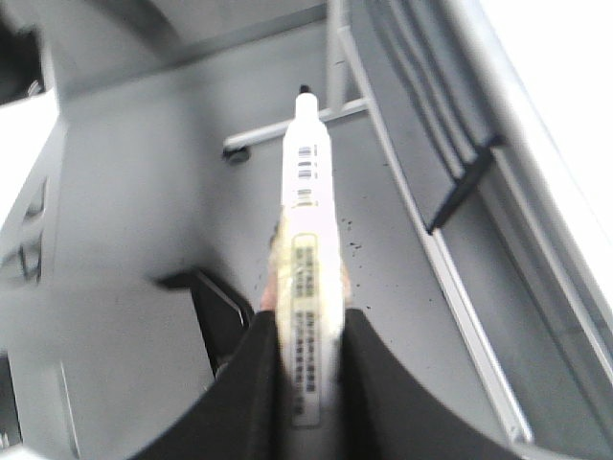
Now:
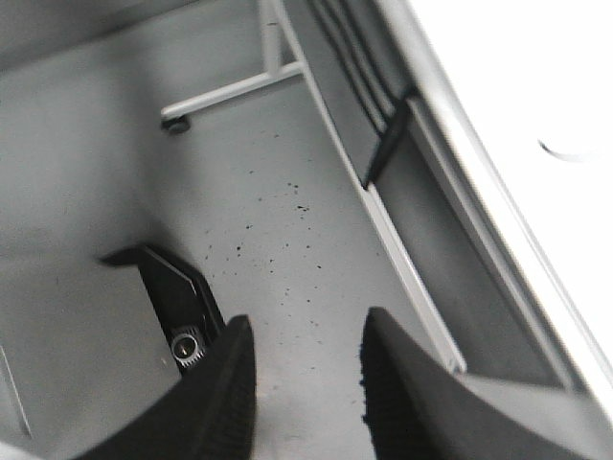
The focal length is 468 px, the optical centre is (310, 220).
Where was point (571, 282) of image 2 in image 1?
out of view
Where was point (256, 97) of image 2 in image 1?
hidden
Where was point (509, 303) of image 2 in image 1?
[594, 373]
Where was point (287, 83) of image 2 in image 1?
[350, 120]
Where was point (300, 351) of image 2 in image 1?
hidden
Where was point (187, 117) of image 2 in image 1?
[248, 148]
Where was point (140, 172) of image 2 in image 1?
[198, 198]
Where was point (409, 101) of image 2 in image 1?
[494, 149]
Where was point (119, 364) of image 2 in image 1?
[165, 390]
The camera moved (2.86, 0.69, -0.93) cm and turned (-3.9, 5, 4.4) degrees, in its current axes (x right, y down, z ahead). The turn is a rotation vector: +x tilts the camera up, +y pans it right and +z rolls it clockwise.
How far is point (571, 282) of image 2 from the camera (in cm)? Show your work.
Same point in image 1: out of view, so can't triangulate
Estimated depth ~ 28.1 cm
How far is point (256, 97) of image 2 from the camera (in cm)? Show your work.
Same point in image 1: hidden, so can't triangulate
Estimated depth ~ 121.7 cm
